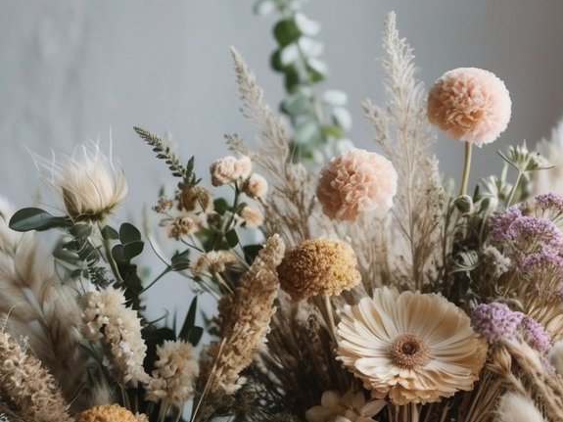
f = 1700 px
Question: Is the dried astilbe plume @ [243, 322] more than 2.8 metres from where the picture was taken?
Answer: Nope

